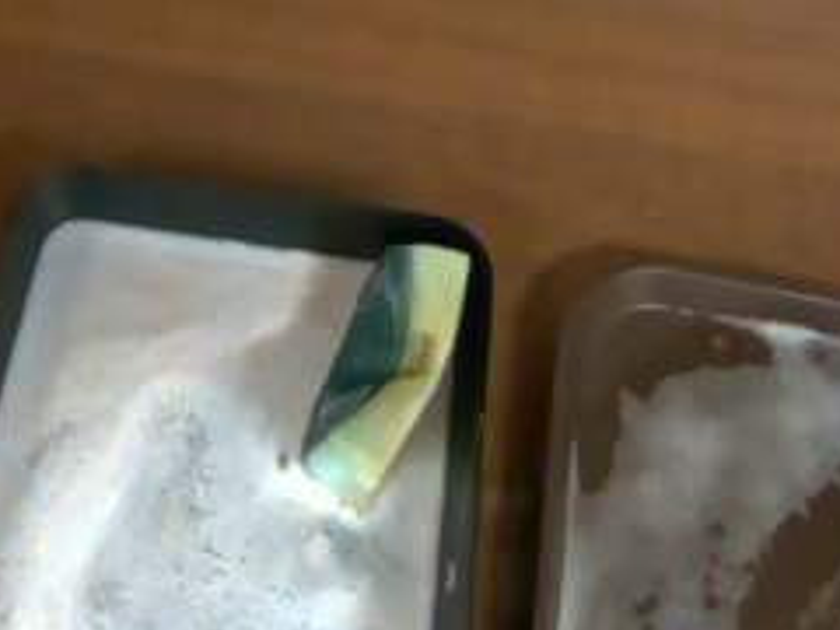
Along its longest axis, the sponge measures 96 mm.
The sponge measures 37 mm across.
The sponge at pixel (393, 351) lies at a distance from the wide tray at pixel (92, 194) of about 143 mm.
